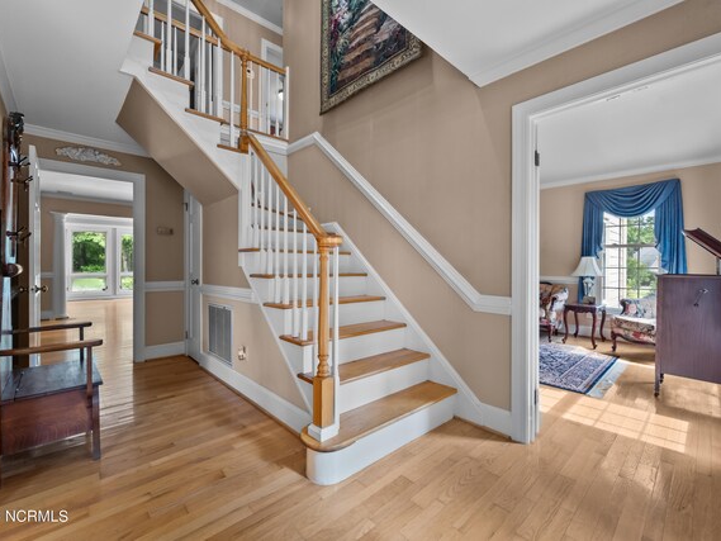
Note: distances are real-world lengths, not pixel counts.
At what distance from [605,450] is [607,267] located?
15.3ft

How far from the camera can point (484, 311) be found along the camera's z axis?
2.35 m

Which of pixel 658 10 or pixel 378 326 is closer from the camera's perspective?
pixel 658 10

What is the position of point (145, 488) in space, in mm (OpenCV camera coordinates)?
(-1075, 1087, 1748)

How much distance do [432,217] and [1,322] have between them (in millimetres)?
2738

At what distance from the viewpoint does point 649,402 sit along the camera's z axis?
2.79 metres

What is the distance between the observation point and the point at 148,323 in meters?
4.08

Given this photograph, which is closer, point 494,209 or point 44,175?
point 494,209

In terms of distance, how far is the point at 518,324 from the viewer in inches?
85.4

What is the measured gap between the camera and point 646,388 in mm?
3094

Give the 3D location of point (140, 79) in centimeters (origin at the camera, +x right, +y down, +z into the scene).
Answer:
(-165, -143, 262)

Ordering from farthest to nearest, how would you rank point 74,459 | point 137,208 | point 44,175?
point 44,175 → point 137,208 → point 74,459

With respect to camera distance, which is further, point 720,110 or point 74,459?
point 720,110

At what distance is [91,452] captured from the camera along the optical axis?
6.74 feet

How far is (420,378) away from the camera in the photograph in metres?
2.61

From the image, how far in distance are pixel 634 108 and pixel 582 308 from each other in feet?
8.23

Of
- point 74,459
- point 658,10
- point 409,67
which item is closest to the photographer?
point 658,10

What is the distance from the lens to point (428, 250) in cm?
266

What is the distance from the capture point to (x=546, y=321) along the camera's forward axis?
4770 mm

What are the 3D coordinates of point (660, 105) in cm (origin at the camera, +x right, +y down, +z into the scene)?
(274, -150, 320)

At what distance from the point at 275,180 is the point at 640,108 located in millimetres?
3413

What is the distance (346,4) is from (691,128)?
378cm

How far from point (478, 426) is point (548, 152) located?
152 inches
